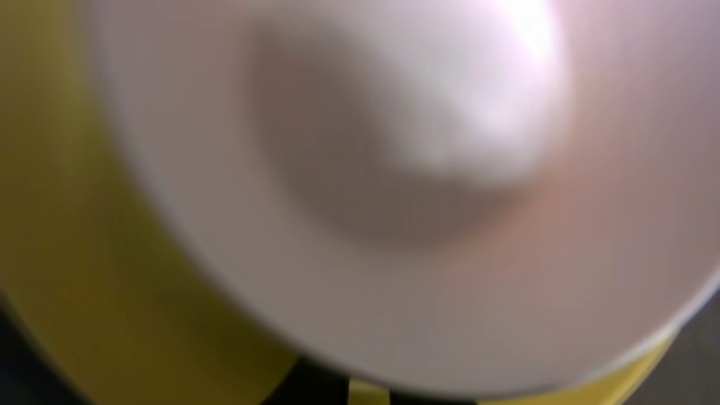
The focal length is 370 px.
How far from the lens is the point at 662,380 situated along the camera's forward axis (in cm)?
13.0

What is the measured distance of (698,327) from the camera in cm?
13.3

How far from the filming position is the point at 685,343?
0.432 feet
